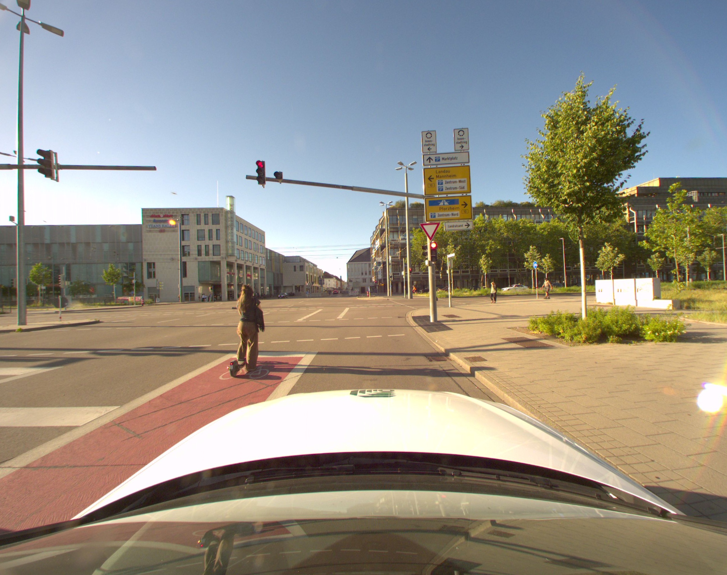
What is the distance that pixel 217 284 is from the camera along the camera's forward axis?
74.6m

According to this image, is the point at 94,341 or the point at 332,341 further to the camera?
the point at 94,341

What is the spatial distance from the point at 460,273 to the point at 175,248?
66422mm

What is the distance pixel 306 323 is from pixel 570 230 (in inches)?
382

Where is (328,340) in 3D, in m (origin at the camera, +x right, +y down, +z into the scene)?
(-1.16, 1.55, 7.81)

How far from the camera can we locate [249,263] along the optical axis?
7515 cm

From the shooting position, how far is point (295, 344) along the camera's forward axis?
7.34 metres

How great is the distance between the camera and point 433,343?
735 centimetres

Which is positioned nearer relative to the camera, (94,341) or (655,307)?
(94,341)

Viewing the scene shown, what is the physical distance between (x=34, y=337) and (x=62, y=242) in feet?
246

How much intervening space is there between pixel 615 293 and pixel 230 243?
2612 inches

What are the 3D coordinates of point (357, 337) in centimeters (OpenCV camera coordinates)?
(-32, 153, 817)

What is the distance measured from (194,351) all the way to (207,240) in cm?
6457

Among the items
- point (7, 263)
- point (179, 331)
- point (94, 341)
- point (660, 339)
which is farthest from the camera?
point (7, 263)

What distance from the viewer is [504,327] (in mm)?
8737

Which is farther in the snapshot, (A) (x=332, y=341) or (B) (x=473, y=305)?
(B) (x=473, y=305)

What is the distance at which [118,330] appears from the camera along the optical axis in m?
10.6

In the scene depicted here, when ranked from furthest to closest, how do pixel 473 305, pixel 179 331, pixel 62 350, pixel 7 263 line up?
pixel 7 263
pixel 473 305
pixel 179 331
pixel 62 350

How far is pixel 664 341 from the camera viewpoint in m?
5.74

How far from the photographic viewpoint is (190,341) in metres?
8.08

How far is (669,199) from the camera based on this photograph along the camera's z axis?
1784 cm

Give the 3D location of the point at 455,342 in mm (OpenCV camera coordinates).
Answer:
(2302, 1460, 7178)

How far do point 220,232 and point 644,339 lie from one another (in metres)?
69.5
